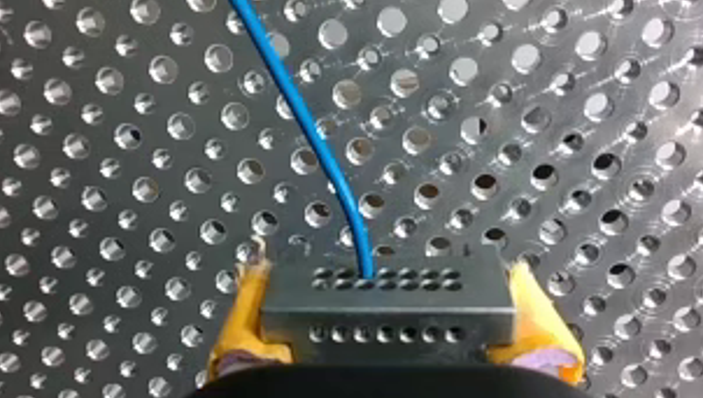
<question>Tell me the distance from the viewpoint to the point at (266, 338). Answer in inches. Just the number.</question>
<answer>4.5</answer>
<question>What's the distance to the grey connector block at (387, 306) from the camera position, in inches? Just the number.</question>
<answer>4.4</answer>
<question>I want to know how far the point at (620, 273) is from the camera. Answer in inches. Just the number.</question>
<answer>9.6</answer>
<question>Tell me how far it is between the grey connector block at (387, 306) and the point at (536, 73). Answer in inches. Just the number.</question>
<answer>5.4</answer>
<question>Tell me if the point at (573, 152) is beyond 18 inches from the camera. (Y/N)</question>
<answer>N</answer>
